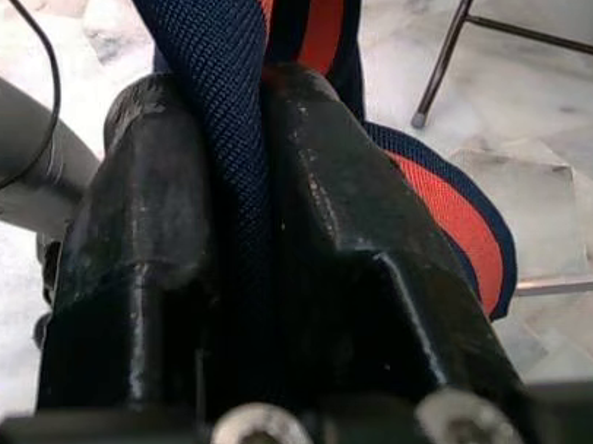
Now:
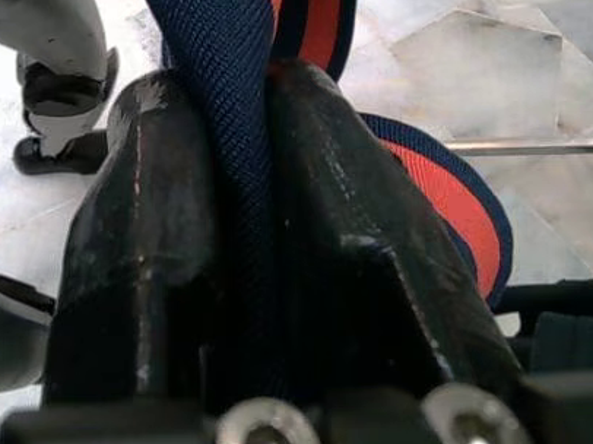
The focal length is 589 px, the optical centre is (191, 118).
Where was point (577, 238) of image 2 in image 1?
out of view
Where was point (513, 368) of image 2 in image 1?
on the gripper
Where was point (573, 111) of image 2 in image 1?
out of view
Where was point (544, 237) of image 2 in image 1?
out of view
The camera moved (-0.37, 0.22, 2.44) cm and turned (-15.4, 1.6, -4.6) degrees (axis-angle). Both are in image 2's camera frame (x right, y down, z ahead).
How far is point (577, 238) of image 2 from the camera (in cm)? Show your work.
Same point in image 1: out of view, so can't triangulate
Depth by eye ≈ 95.1 cm
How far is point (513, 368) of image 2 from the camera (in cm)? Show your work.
Same point in image 1: it moves with the camera, so can't triangulate
Depth by eye ≈ 6.4 cm
